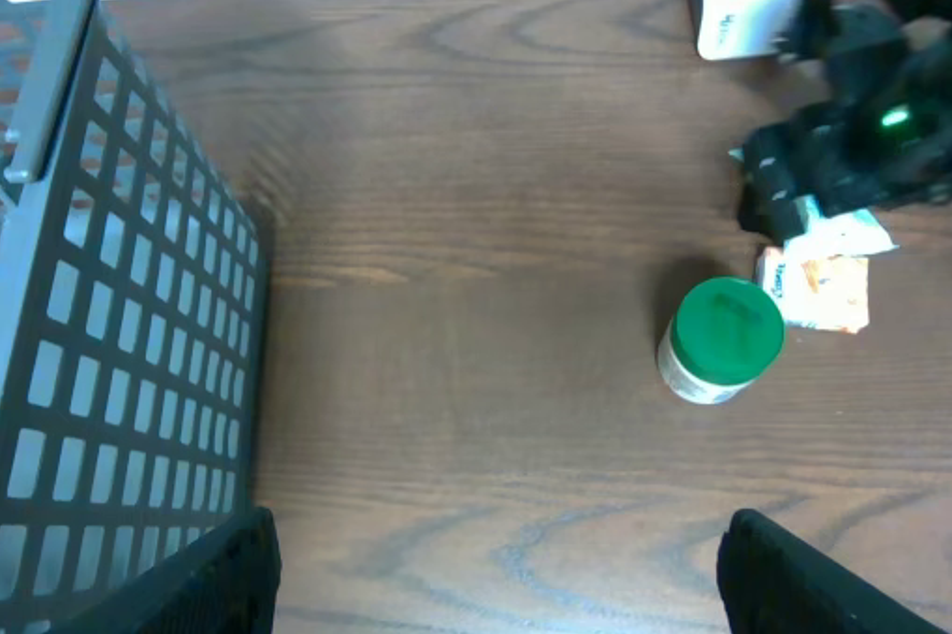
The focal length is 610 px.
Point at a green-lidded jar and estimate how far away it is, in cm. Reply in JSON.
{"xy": [724, 337], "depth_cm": 36.8}
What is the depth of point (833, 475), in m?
0.422
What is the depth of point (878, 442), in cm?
42.6
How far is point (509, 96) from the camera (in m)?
0.543
